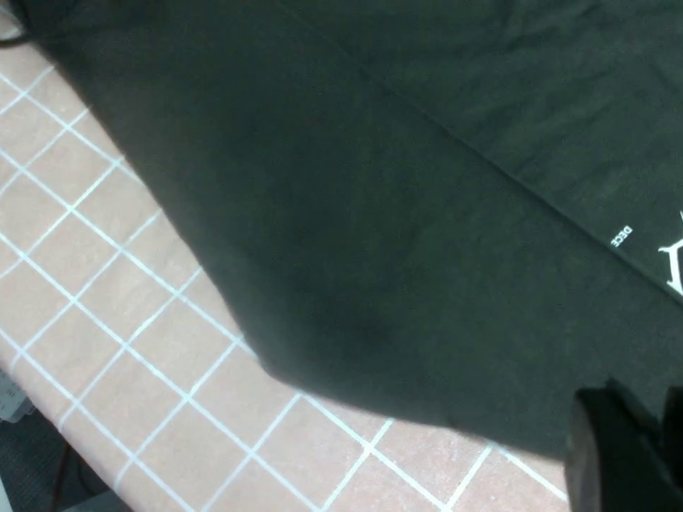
Is the tablecloth near (71,249) less than 60 centimetres from the camera? Answer yes or no. yes
Guess how far the shirt near (428,178) is from the lens. 38.2 centimetres
Between point (265,182) and point (618,451), which is nearer the lens? point (618,451)
What distance separates point (657,50) from the camera? 38.6 centimetres
Can you estimate how far point (618,451) is from point (125,227)? 36.9 centimetres
Work out how far point (125,227) is from the camera's viewpoint. 41.0 centimetres
Is point (302,331) at less than 50 centimetres from the camera? Answer yes or no. yes
